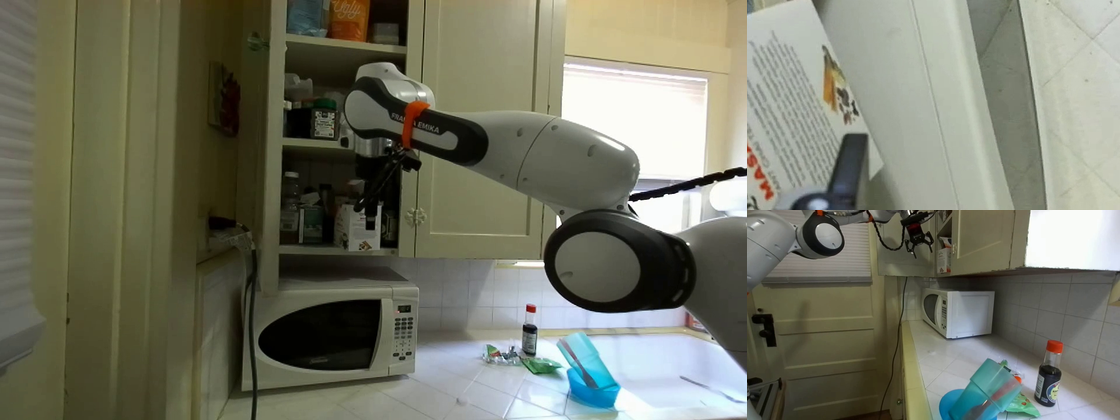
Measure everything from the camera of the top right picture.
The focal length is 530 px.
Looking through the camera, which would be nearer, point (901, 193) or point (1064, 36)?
point (901, 193)

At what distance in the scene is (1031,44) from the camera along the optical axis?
0.59 metres

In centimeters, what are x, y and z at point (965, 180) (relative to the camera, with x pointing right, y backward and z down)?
(2.3, -38.3, 5.4)

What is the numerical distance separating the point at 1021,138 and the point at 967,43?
209mm

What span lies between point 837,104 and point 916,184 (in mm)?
159

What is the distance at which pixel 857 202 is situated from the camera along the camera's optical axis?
0.13 metres

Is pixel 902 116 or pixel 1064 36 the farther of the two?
pixel 1064 36

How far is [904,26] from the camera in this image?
1.175 feet

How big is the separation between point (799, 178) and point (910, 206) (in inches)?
7.99

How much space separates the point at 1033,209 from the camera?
55.9cm

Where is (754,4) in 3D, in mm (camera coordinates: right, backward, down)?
(-94, -274, -52)

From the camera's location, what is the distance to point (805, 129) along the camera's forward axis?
0.22 meters

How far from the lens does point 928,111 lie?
37.3 centimetres

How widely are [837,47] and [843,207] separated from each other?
278 millimetres

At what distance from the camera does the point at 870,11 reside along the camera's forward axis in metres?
0.36

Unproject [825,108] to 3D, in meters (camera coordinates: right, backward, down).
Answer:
(-0.049, -0.242, 0.001)

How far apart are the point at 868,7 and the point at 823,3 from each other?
0.04m

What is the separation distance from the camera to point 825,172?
0.23 m

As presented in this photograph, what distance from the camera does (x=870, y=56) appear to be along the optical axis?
374mm
